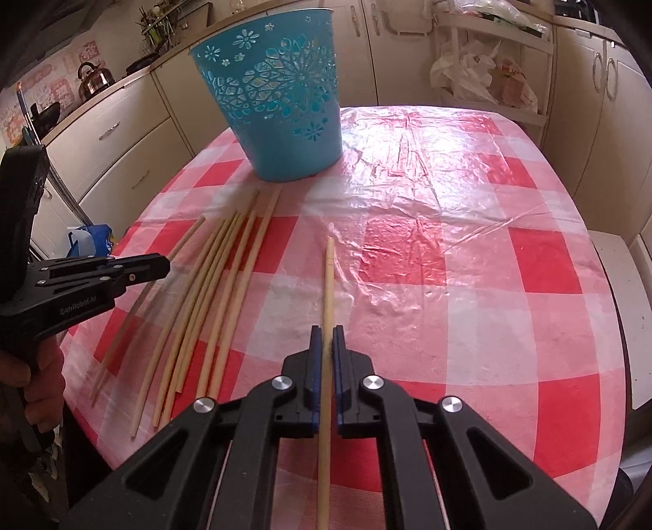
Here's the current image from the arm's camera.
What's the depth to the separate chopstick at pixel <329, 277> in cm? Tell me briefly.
Somewhere near 15.5 centimeters.

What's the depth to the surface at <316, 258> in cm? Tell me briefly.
Somewhere near 16.8 centimeters.

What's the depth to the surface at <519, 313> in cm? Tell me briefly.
Somewhere near 11.3 centimeters.

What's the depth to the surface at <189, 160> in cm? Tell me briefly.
Somewhere near 124.9 centimeters.

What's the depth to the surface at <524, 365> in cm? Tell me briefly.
Somewhere near 9.5 centimeters.

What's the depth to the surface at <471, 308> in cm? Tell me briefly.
Somewhere near 12.4 centimeters.

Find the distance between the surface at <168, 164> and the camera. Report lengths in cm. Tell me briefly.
110.8 centimeters from the camera.

